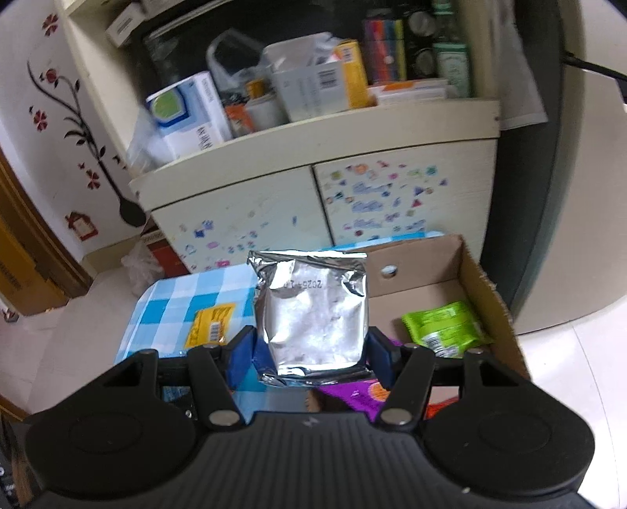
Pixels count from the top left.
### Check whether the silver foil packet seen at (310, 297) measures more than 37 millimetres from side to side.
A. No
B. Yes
B.

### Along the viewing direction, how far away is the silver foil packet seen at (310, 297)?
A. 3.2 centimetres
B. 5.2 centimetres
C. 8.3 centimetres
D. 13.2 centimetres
D.

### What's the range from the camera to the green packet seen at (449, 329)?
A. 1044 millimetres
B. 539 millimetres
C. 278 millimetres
C.

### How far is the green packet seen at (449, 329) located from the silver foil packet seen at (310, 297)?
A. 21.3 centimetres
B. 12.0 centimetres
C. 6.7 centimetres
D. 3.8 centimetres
A.

